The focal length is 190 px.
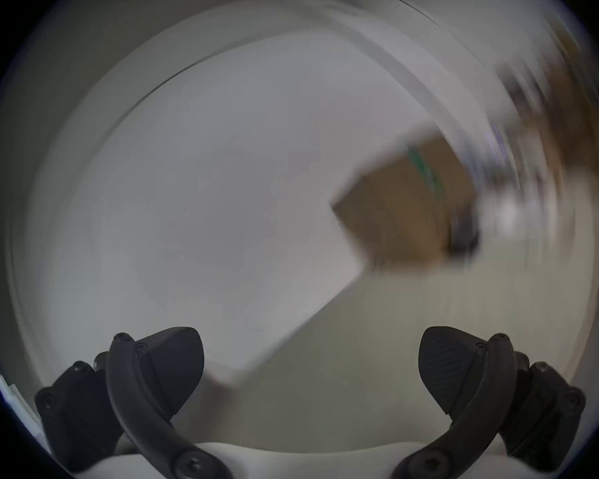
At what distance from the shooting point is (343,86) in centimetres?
137.0

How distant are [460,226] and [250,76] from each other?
196.1 cm

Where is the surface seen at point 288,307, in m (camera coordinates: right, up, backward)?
(-0.075, -0.442, -1.220)

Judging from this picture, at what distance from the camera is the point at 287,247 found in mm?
1246

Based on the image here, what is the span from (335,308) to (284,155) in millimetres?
1059

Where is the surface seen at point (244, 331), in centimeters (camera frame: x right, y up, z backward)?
(-38.0, -62.6, -120.2)

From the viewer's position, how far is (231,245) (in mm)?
1233

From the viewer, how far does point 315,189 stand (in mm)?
1277

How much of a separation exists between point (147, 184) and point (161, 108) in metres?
0.838

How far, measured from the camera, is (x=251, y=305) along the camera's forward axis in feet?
3.984

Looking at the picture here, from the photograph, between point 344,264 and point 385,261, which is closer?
point 385,261

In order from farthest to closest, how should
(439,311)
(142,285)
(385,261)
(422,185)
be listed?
(142,285) → (385,261) → (422,185) → (439,311)

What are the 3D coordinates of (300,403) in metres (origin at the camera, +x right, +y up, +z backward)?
(-0.004, -0.573, -0.522)

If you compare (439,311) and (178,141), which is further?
(178,141)

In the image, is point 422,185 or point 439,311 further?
point 422,185

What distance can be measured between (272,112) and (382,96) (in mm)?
1049

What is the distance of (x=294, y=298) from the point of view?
122.5 cm

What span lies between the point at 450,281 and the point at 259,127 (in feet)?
4.933

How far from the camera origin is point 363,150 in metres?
1.315

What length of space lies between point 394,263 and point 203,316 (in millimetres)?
1280

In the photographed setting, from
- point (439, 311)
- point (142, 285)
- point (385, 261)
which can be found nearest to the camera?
point (439, 311)

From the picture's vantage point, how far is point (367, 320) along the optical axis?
0.685 meters

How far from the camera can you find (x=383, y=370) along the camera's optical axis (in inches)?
15.91
